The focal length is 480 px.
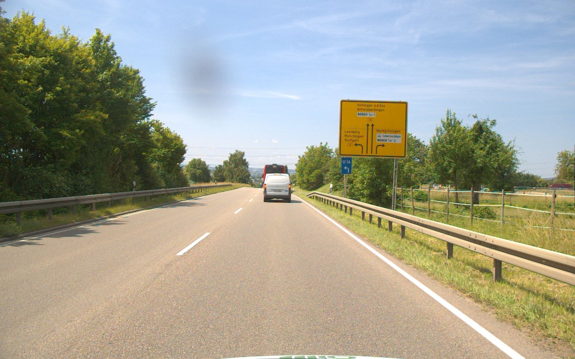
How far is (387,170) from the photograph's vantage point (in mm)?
35364

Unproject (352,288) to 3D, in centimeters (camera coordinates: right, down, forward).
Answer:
(85, 152, 686)

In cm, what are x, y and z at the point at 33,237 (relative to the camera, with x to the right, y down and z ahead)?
(-665, 149, 1243)

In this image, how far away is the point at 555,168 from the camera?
5228 cm

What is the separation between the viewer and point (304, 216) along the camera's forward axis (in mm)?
19709

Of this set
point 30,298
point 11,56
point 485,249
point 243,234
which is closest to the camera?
point 30,298

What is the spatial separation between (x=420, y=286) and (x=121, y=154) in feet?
104

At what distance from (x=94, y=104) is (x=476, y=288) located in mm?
22261

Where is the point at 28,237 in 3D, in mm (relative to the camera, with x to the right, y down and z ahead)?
(-6721, 1475, 12317)

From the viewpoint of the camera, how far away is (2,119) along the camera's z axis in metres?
19.1

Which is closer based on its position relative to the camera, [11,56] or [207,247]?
[207,247]

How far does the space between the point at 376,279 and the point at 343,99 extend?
20179mm

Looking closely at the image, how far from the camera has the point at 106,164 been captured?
29849 mm

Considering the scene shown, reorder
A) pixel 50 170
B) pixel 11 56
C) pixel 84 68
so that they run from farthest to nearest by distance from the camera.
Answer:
1. pixel 84 68
2. pixel 50 170
3. pixel 11 56

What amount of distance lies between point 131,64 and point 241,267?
79.2ft

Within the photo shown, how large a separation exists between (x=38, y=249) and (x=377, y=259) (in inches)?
287

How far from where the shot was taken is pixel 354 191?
39.0 metres

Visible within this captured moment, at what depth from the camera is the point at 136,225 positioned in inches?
623

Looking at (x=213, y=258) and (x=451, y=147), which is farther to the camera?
(x=451, y=147)

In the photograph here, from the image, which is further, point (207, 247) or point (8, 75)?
point (8, 75)

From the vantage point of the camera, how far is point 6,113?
18.6 m

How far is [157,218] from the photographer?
1871 centimetres

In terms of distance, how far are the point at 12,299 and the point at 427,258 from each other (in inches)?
258
